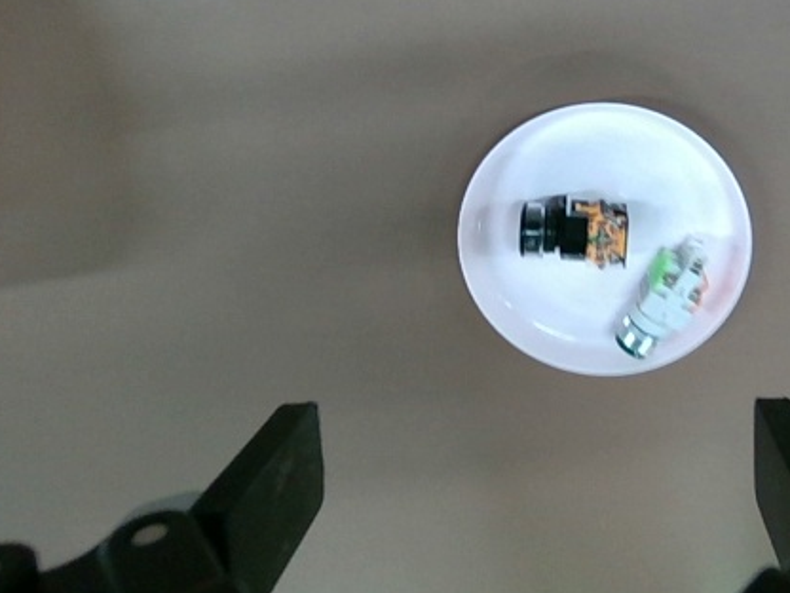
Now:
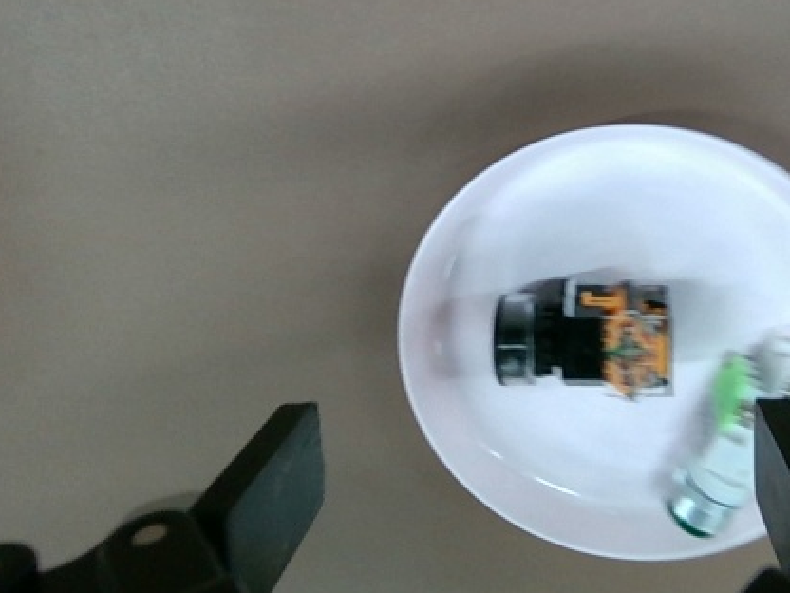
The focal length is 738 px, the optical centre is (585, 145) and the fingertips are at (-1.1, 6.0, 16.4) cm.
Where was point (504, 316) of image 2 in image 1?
[527, 214]
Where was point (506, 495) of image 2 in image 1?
[514, 332]
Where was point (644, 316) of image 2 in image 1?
[613, 218]
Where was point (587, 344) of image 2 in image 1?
[578, 233]
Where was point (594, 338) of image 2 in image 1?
[583, 230]
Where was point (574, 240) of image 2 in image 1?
[572, 171]
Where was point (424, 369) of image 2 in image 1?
[471, 247]
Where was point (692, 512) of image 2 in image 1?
[632, 341]
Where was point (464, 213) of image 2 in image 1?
[503, 151]
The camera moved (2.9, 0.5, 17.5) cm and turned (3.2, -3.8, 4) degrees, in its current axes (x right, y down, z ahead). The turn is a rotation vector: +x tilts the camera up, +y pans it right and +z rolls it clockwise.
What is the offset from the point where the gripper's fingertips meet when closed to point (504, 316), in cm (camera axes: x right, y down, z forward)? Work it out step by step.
In image 1: (527, 214)
Lens distortion: small
Corrected for the turn = (527, 214) rotated by (-3.2, 3.8, -4) degrees = (582, 258)
Shift in x = 582 − 504 = 78 px
Pixels from centre = 582 − 585 = -3 px
Depth = (focal length × move right − pixels from centre × move ahead) / shift = (738 × 2.9 − (-3) × 17.5) / 78 = (2140.2 − (-52.5)) / 78 = 2192.7 / 78 = 28.1 cm
Right of the camera = (x − centre x) × depth / focal length = (504 − 585) × 28.1 / 738 = -3.1 cm
Down from the camera = (y − centre y) × depth / focal length = (316 − 145) × 28.1 / 738 = 6.5 cm
From the fingertips = (right, down, depth) − fingertips = (-3.1, 6.5, 28.1) − (-1.1, 6.0, 16.4) = (-2.0, 0.5, 11.7) cm
Between the fingers? no
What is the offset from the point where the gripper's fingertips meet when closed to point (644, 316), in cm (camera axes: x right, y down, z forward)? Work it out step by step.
In image 1: (613, 218)
Lens distortion: small
Corrected for the turn = (613, 218) rotated by (-3.2, 3.8, -4) degrees = (669, 256)
Shift in y = 256 − 316 = -60 px
Pixels from centre = 256 − 145 = 111 px
Depth = (focal length × move down − pixels from centre × move ahead) / shift = (738 × 0.5 − 111 × 17.5) / (-60) = (369 − 1942.5) / (-60) = -1573.5 / (-60) = 26.2 cm
Right of the camera = (x − centre x) × depth / focal length = (644 − 585) × 26.2 / 738 = 2.1 cm
Down from the camera = (y − centre y) × depth / focal length = (316 − 145) × 26.2 / 738 = 6.1 cm
From the fingertips = (right, down, depth) − fingertips = (2.1, 6.1, 26.2) − (-1.1, 6.0, 16.4) = (3.2, 0.1, 9.8) cm
Between the fingers? no
